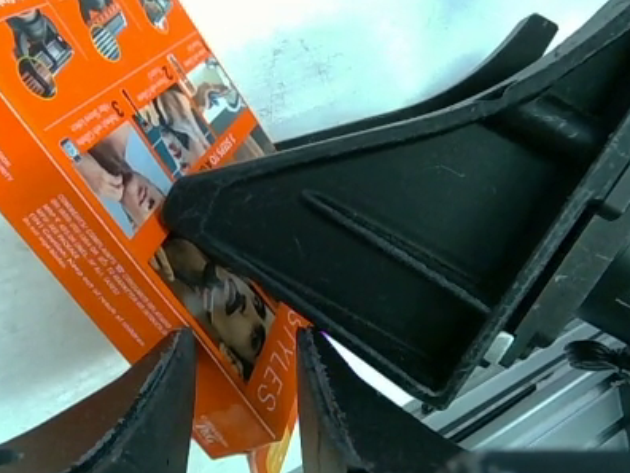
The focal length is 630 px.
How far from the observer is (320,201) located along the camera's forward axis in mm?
140

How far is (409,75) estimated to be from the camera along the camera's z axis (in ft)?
0.905

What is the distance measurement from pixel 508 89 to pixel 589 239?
34mm

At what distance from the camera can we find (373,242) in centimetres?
13.8

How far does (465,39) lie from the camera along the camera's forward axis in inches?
11.39

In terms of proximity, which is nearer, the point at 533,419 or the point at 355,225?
the point at 355,225

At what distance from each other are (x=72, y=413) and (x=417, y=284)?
79 millimetres

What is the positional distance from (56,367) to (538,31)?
202 mm

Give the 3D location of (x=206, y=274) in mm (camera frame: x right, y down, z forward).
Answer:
(-27, 10, 155)

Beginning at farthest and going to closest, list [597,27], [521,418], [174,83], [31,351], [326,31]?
[521,418]
[326,31]
[31,351]
[174,83]
[597,27]

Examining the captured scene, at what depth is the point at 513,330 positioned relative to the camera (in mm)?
142

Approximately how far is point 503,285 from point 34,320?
155 millimetres

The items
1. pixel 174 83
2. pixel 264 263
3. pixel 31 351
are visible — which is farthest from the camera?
pixel 31 351

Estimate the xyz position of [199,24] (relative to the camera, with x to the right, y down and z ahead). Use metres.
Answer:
(-0.042, -0.077, 0.230)

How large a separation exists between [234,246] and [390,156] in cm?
4.1

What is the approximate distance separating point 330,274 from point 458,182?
3.4cm

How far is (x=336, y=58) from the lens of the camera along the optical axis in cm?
25.8

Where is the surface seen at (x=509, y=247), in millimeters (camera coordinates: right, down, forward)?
(41, 3, 137)

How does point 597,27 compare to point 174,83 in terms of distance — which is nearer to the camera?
point 597,27

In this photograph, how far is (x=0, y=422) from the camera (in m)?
0.204

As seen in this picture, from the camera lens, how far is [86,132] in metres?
0.136

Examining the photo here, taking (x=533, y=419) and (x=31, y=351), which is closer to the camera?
(x=31, y=351)

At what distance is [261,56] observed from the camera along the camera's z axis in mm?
242
